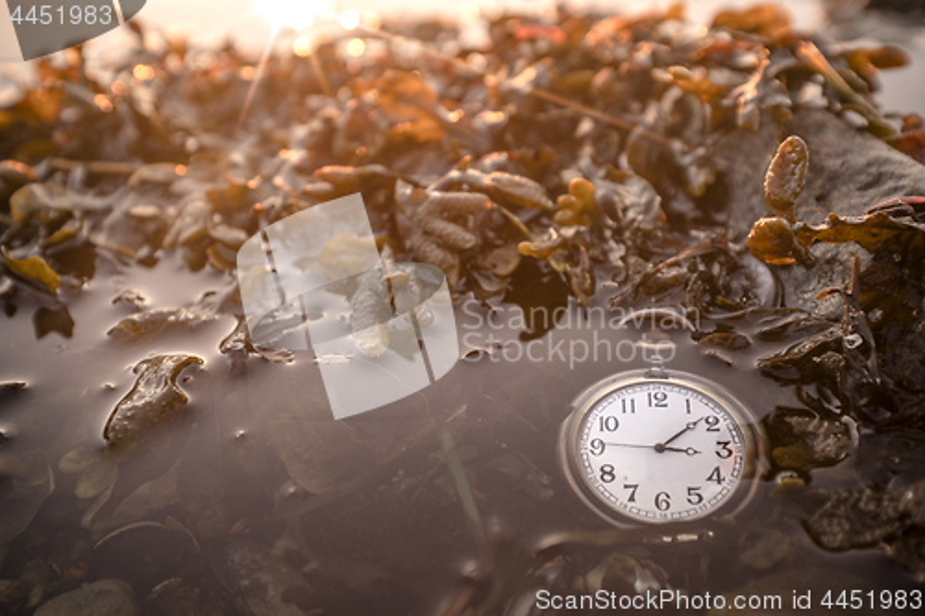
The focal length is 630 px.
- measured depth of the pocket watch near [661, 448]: 5.5 inches
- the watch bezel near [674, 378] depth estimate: 6.1 inches
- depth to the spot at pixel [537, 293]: 7.5 inches
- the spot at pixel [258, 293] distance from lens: 7.6 inches
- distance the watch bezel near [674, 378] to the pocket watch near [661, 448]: 0.8 inches
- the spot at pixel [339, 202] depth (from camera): 8.3 inches
